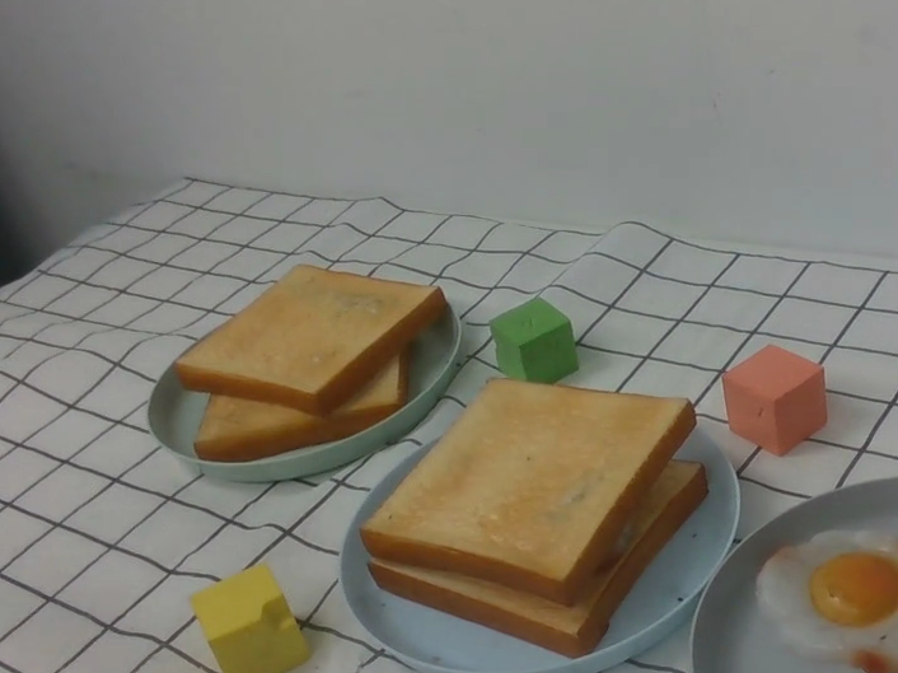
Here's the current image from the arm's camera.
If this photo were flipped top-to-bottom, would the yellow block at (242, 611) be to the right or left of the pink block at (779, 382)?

Left.

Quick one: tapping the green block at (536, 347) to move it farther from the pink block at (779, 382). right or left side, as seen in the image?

Right.

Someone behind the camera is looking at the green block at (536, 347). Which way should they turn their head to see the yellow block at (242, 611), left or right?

Left.

